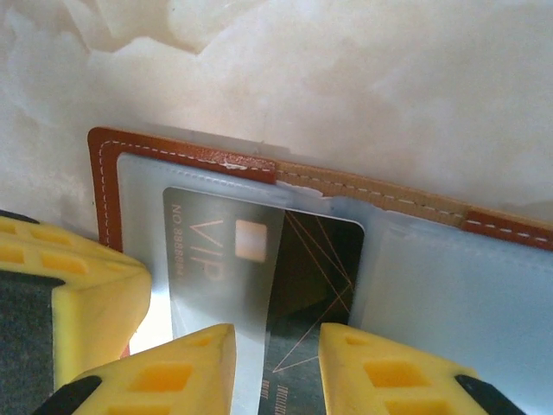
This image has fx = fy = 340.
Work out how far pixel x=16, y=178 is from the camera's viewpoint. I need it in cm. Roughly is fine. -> About 12cm from the camera.
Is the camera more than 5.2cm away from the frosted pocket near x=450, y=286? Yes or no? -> yes
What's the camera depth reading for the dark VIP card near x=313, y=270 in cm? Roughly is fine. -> Maybe 9cm.
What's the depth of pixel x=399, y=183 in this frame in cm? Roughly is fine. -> 8cm, roughly.
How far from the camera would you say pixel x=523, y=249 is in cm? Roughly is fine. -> Looks like 7cm.
